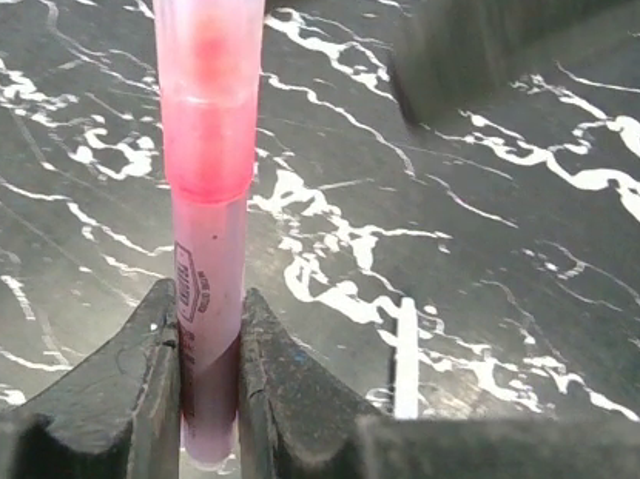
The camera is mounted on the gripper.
A straight line from pixel (555, 80) to the translucent pinkish pen cap seen at (208, 16) would be 39 cm long.
Looking at the translucent pinkish pen cap seen at (208, 16) and pixel (398, 211), the camera sits closer to the translucent pinkish pen cap seen at (208, 16).
The image puts pixel (218, 144) at a depth of 8 cm.
Pixel (261, 331) sits 11 cm from the camera.
